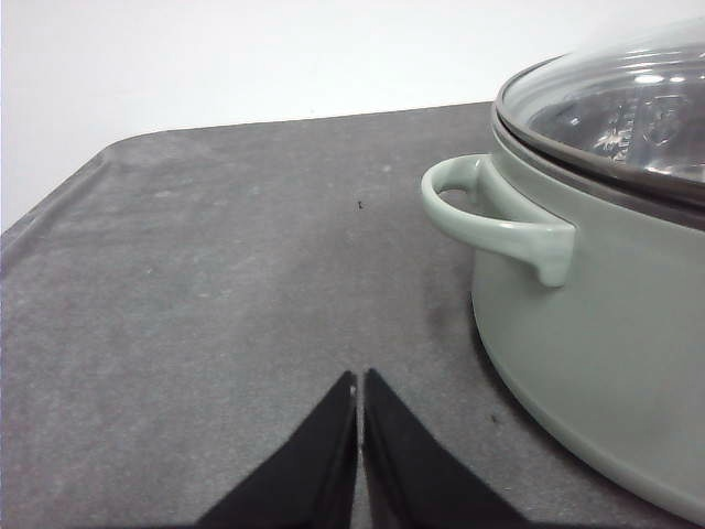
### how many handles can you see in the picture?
there's one handle in view.

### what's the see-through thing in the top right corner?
a glass lid

### Is the lid at (x=628, y=105) nearer to the point the photo was taken from than the spot at (x=465, y=106)? Return a boolean.
True

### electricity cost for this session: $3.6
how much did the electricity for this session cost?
the electricity for this session cost $3.6.

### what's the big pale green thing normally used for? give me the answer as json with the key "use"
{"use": "cooking food"}

